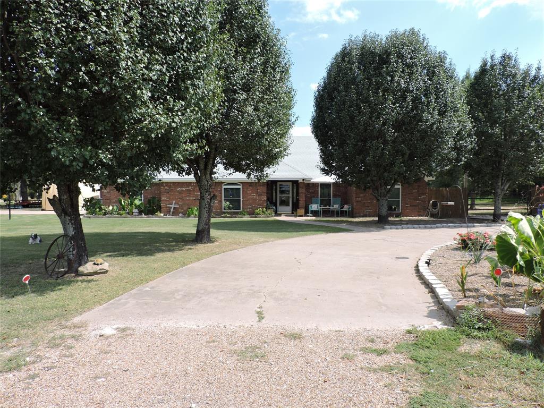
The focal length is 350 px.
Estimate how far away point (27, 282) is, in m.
5.18
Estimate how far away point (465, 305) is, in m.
4.38
